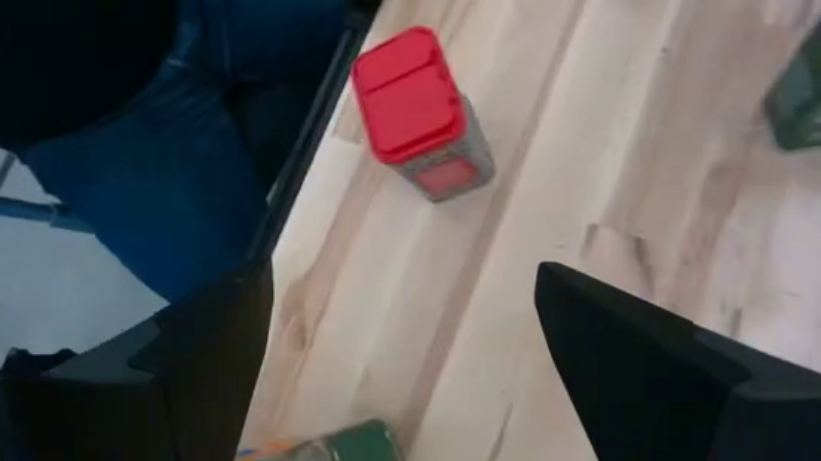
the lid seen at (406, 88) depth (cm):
23
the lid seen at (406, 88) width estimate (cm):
5
